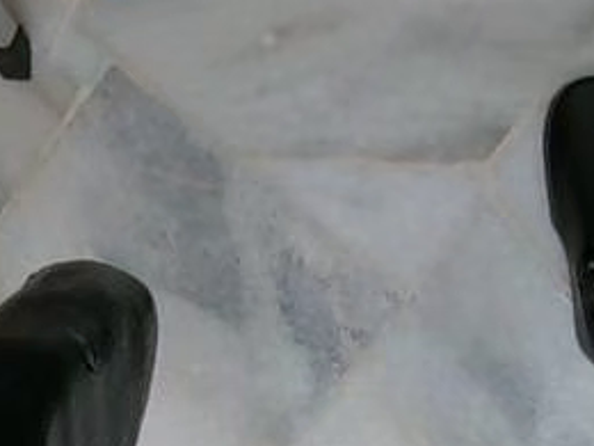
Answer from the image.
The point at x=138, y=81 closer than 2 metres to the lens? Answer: Yep.
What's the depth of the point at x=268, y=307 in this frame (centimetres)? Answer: The camera is 64.5 centimetres from the point at x=268, y=307.
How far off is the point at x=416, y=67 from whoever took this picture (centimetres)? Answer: It's 61.1 centimetres away.
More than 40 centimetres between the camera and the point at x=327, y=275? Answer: Yep.
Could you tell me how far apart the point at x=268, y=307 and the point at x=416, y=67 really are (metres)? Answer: It comes to 0.192 metres.
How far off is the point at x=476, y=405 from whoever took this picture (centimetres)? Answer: 62.3 centimetres.
